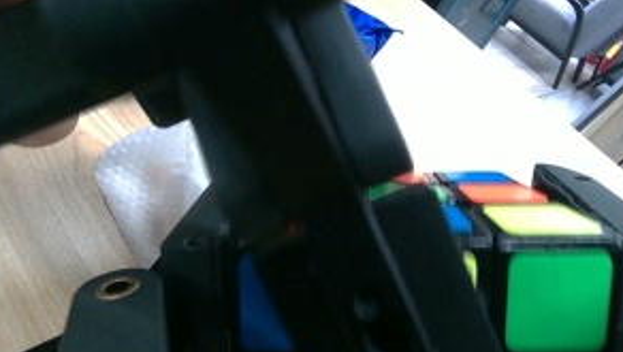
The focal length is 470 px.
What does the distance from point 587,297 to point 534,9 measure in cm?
342.9

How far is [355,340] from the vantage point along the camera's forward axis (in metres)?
0.045

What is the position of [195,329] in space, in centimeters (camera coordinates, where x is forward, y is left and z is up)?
(7.4, 1.8, -2.4)

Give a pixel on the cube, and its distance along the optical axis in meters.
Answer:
(538, 276), 0.067 meters

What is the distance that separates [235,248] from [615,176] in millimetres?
485

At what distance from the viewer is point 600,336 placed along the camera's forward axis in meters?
0.067

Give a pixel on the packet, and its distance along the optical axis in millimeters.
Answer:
(374,30), 323 millimeters

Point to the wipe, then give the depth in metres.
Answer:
(146, 178), 0.195 metres

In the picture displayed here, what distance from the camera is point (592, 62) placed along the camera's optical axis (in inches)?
137.25

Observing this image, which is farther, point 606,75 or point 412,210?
point 606,75

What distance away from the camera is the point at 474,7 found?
1.780m

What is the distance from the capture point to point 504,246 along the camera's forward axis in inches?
2.63

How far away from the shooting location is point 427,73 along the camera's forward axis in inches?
16.19

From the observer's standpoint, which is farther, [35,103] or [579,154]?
[579,154]

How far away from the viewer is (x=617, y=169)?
1.489 feet

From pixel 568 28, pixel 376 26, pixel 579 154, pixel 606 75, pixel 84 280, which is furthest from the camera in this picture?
pixel 606 75

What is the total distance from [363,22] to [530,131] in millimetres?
203

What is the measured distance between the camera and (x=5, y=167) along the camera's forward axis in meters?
0.176

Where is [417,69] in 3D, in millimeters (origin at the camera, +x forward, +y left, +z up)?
(405, -95, 95)
